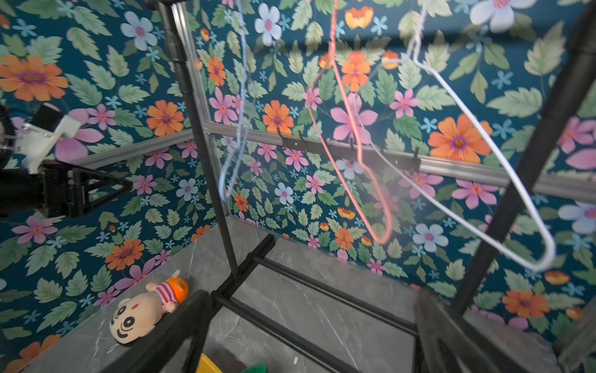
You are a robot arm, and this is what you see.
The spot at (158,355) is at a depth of seven centimetres.
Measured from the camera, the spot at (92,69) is fifty-four centimetres away.
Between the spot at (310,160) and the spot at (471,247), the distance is forty-eight centimetres.
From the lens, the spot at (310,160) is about sixty-six centimetres away.
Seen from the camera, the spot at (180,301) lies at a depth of sixty centimetres.
